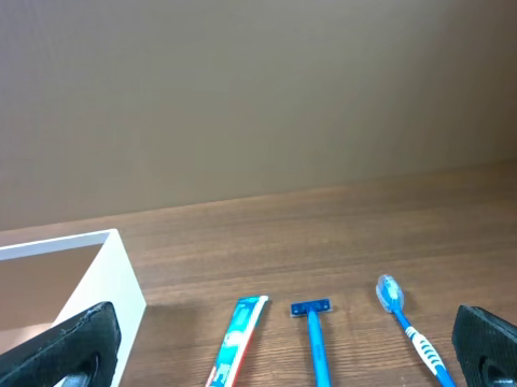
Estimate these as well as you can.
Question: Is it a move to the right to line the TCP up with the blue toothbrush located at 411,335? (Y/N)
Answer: Y.

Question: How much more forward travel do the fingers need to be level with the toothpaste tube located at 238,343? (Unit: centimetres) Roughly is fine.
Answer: 15

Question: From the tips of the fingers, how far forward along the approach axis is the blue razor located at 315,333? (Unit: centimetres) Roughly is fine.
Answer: 16

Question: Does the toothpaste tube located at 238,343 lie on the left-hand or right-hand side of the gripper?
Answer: left

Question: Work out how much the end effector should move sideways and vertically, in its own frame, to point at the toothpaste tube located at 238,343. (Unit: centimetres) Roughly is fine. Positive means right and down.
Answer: -5, 18

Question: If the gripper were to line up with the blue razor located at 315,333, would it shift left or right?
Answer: right

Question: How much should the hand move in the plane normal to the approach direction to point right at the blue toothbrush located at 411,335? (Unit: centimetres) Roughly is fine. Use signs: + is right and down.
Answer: 10, 17

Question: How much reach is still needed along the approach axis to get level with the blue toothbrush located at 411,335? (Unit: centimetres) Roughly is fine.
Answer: 16

